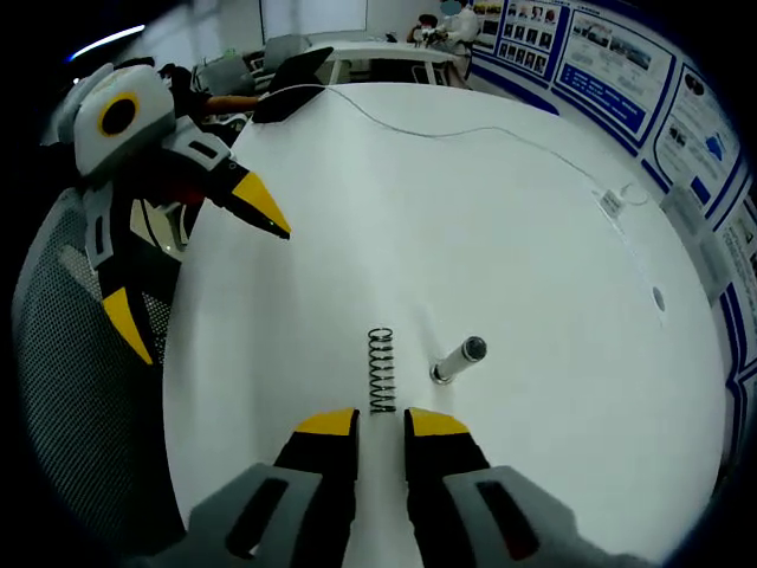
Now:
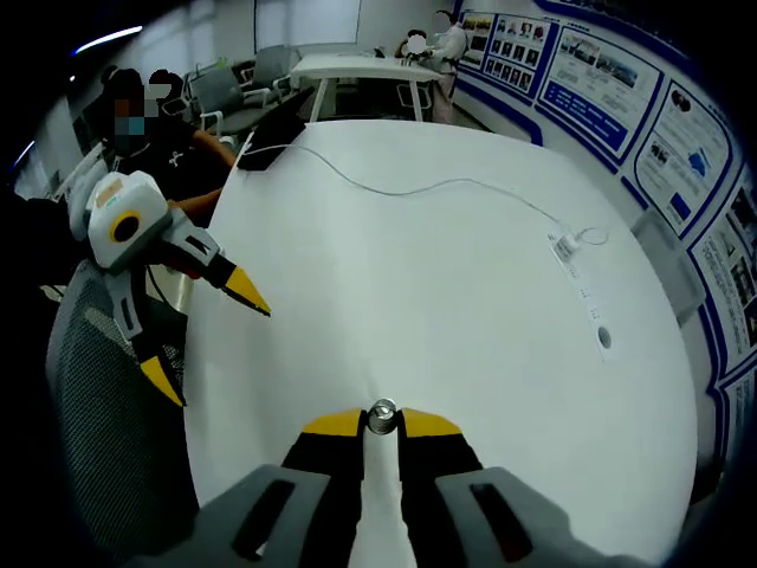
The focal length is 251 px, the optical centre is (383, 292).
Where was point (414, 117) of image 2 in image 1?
hidden
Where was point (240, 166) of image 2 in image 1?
[255, 118]
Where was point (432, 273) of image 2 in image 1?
[480, 207]
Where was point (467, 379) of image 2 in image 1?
[538, 329]
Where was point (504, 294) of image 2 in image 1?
[560, 236]
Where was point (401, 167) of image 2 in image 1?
[430, 116]
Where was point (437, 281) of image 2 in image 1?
[487, 215]
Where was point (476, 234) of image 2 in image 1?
[519, 177]
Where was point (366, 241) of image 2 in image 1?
[399, 174]
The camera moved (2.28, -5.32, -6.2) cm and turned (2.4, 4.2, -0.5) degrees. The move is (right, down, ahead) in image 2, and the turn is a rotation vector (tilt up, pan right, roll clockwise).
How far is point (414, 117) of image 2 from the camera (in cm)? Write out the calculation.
Same point in image 1: hidden, so can't triangulate
Depth ~ 168.0 cm
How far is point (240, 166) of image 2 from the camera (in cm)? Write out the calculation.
Same point in image 1: (255, 118)
Lens distortion: too large to triangulate
Depth ~ 38.0 cm
